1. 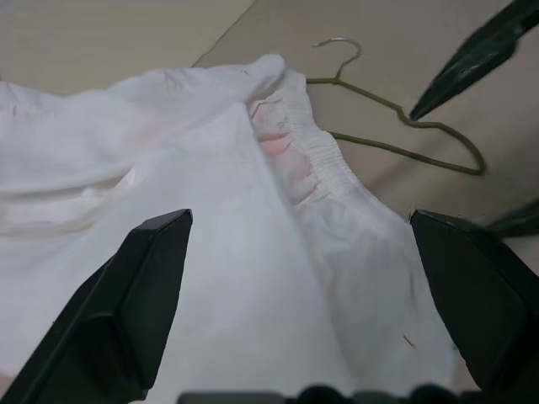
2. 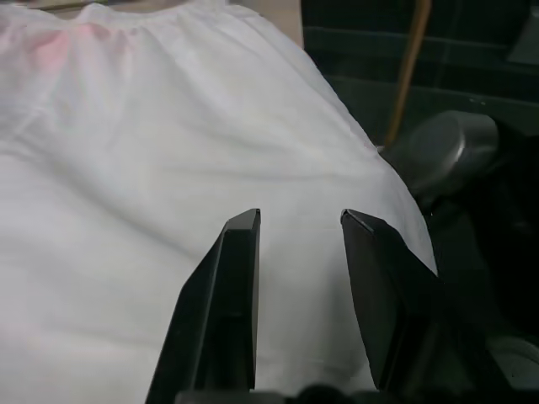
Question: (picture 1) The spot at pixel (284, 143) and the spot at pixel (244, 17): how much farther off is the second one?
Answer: 17.0 centimetres.

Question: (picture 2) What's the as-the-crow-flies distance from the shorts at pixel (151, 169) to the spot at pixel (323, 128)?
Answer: 10.2 centimetres.

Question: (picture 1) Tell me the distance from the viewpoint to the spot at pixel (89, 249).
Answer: 21.0 centimetres.

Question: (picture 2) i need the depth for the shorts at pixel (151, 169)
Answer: 18.6 centimetres.

